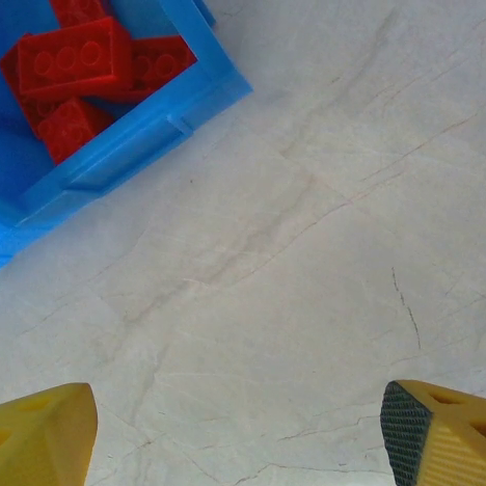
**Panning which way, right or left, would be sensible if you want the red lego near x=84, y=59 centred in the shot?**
left

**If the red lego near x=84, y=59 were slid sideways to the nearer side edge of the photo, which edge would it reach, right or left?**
left

